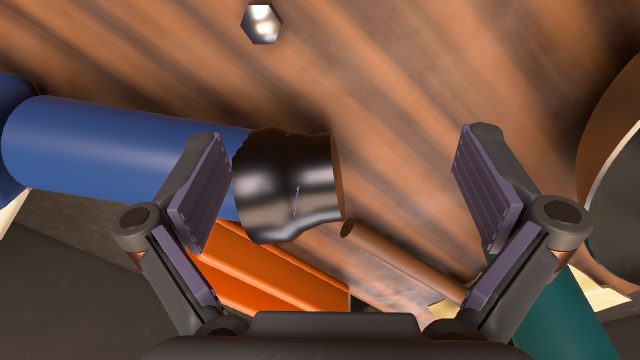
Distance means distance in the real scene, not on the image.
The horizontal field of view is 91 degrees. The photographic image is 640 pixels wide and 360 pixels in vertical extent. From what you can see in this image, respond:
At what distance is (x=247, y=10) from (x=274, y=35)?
2.3 cm

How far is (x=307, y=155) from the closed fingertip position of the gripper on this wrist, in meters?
0.11

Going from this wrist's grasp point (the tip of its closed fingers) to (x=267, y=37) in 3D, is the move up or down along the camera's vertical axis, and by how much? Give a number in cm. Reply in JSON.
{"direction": "up", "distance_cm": 8.9}

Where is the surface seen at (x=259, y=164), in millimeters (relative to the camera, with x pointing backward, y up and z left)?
(-231, 11, 44)

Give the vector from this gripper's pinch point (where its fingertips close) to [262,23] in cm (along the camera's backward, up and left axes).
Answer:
(-8.3, 9.5, 4.8)

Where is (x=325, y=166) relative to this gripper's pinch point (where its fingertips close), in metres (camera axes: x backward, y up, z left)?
(-0.099, -0.002, 0.004)

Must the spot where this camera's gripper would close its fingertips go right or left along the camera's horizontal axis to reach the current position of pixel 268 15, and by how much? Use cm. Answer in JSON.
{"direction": "left", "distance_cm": 4.3}

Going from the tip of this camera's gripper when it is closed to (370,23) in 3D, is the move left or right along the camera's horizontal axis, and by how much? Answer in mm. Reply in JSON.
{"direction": "right", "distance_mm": 28}

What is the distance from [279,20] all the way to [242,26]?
2.7 centimetres

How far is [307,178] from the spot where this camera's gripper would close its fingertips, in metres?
0.10

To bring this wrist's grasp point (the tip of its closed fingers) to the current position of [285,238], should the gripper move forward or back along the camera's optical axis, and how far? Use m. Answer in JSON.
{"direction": "forward", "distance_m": 0.116}

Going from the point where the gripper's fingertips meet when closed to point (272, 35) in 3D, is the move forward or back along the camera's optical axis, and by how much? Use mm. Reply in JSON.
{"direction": "forward", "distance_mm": 91}

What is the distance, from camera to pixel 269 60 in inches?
9.82

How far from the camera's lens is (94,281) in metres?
1.84

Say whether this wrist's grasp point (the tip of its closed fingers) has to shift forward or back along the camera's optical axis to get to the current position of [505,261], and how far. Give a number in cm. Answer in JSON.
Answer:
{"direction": "back", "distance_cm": 5.8}

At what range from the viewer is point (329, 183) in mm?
233

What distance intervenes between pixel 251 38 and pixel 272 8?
2.5 cm

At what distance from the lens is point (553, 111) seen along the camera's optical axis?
0.846 ft

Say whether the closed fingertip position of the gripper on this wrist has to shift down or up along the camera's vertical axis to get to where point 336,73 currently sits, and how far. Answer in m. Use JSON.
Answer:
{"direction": "up", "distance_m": 0.072}

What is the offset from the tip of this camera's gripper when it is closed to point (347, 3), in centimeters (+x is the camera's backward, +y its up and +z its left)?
(-8.2, 10.8, -1.1)
